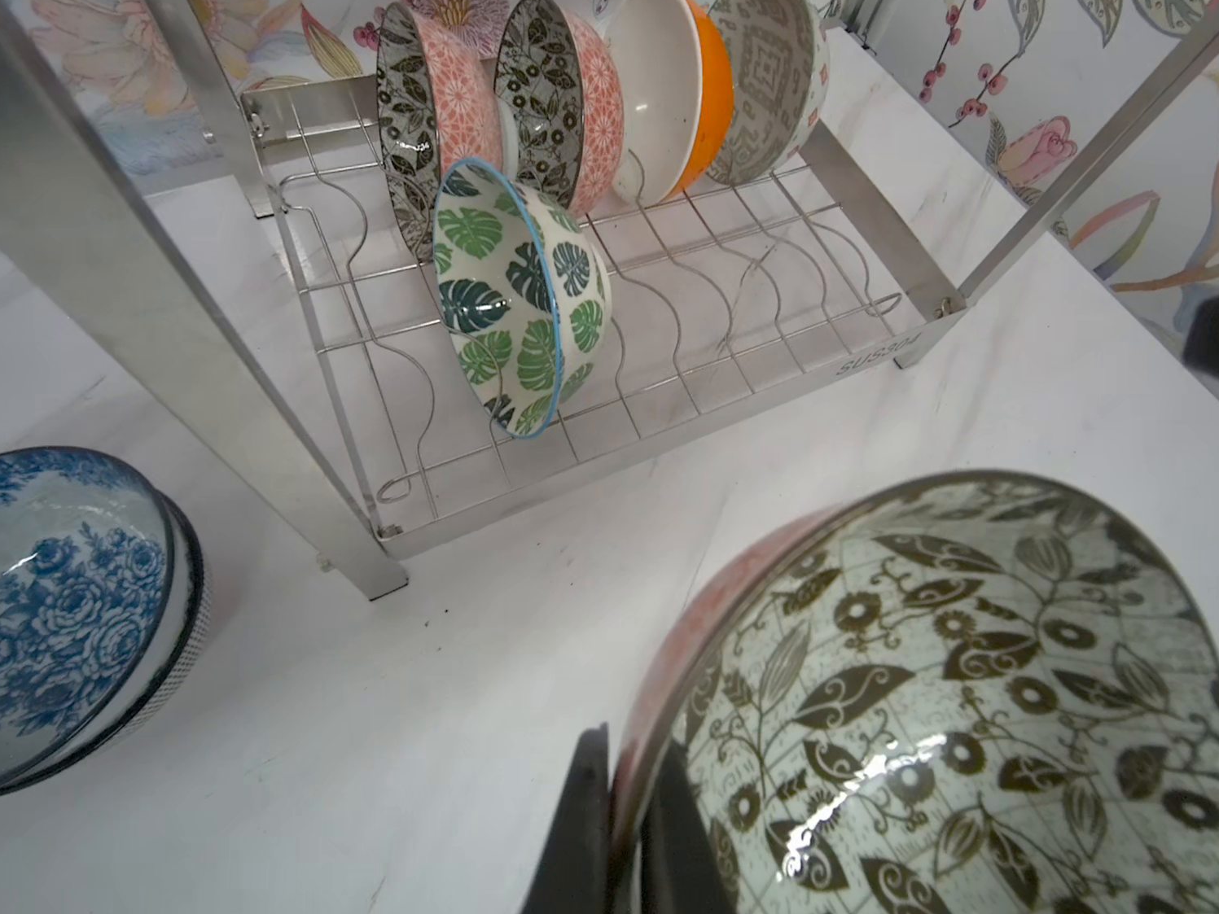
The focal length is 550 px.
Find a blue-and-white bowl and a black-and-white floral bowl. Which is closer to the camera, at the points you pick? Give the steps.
Blue-and-white bowl: at (15, 619), depth ~ 22.8 cm
Black-and-white floral bowl: at (995, 722), depth ~ 12.5 cm
Comparison: 12.5 < 22.8
Closer: black-and-white floral bowl
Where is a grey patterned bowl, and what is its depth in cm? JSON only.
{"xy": [770, 78], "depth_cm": 39.0}
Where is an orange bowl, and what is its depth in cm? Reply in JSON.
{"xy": [712, 96], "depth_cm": 31.3}
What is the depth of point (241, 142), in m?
0.320
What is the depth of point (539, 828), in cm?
25.5
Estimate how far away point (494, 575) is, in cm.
29.8
